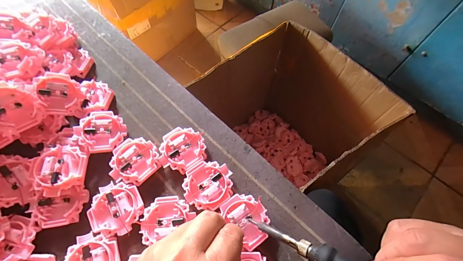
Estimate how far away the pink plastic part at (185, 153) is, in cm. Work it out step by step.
Endpoints: (158, 148), (206, 148)
True span ~ 5.6 cm
Span in the image = 206 - 158 = 48 px
Focal length ~ 240 px
Depth = focal length * true span / span in the image = 240 * 5.6 / 48 = 28.0 cm
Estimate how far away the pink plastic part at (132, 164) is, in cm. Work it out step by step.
Endpoints: (109, 164), (161, 164)
True span ~ 6.0 cm
Span in the image = 161 - 109 = 52 px
Depth = focal length * true span / span in the image = 240 * 6.0 / 52 = 27.7 cm
